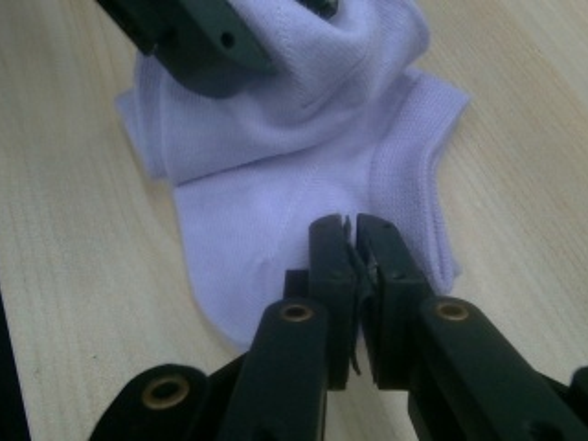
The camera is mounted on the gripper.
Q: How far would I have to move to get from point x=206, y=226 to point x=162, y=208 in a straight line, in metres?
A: 0.027 metres or so.
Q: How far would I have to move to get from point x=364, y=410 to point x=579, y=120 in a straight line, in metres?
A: 0.114 metres or so.
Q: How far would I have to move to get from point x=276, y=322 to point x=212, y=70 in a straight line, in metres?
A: 0.047 metres or so.
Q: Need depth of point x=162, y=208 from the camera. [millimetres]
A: I'd estimate 129 millimetres.
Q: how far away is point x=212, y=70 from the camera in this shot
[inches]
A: Estimated at 2.9 inches.
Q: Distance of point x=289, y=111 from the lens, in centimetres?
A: Its depth is about 10.1 centimetres.
